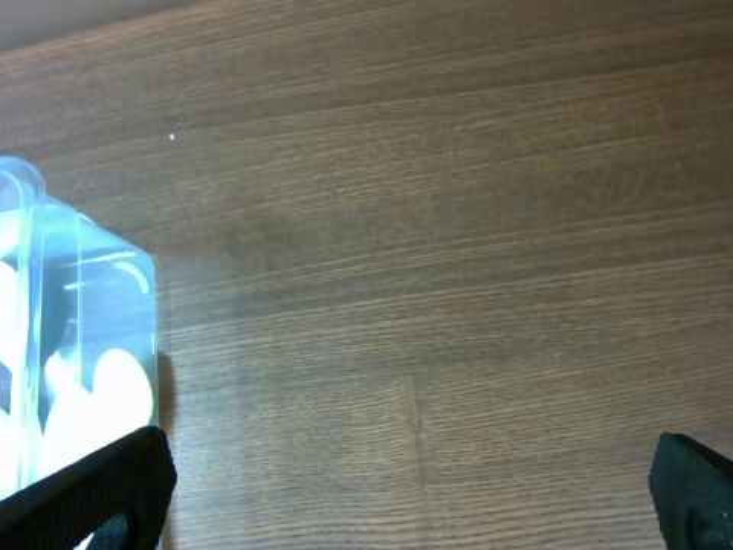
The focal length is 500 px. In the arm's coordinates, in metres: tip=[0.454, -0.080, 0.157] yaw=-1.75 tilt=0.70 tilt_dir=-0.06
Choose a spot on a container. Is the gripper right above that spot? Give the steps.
Container: at (40, 283)
Spot straight below the gripper: (442, 425)
Error right in the image ≈ -0.164 m
Error up in the image ≈ 0.057 m
Image right, in the arm's axes = (cos(yaw), sin(yaw)) = (cos(-1.75), sin(-1.75)) = (-0.178, -0.984)
Image up, in the arm's axes = (-sin(yaw), cos(yaw)) = (0.984, -0.178)
Move = error right × image right + error up × image up = -0.164 × (-0.178, -0.984) + 0.057 × (0.984, -0.178) = (0.085, 0.151) m
Goal = tip + move = (0.454, -0.080) + (0.085, 0.151) = (0.539, 0.071) m
Distance to move = √(0.085² + 0.151²) = 0.173 m
Lined up (within 0.02 m)? 0.173 ≥ 0.02, so no
